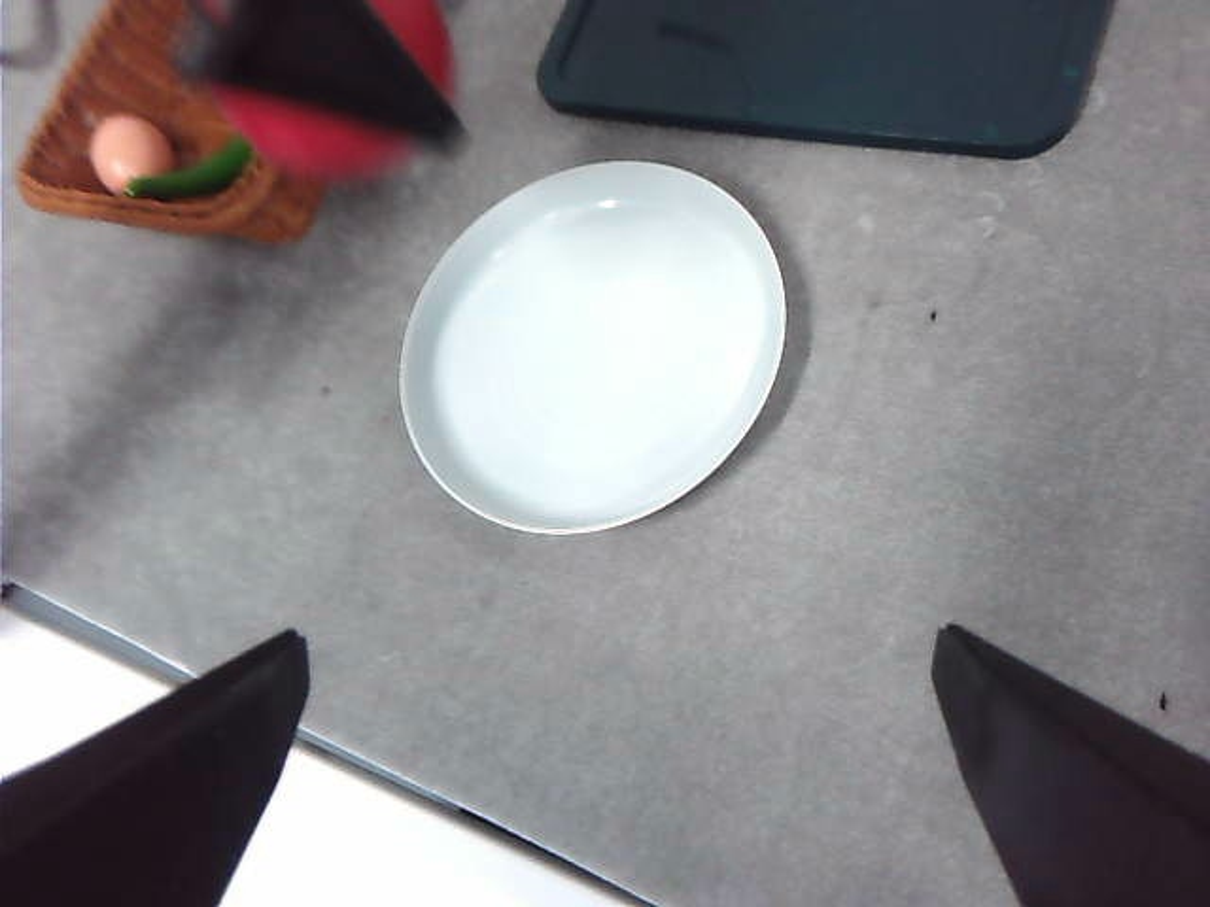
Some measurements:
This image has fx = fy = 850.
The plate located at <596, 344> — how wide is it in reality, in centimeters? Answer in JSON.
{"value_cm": 18.6}
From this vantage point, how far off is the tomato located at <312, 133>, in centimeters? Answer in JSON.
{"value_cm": 26.9}
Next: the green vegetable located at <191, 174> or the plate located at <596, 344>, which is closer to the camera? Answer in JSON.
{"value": "plate"}
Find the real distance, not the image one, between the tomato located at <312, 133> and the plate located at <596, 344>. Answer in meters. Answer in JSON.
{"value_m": 0.165}
